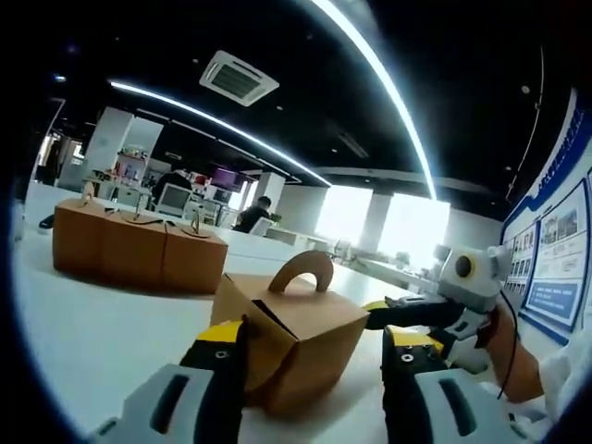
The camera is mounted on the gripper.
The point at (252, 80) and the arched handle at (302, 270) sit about 8.4 feet from each other.
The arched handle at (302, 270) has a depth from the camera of 0.5 feet.
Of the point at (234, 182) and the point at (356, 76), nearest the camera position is the point at (356, 76).
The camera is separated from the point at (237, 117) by 10.1 feet.
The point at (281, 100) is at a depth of 8.2 feet.
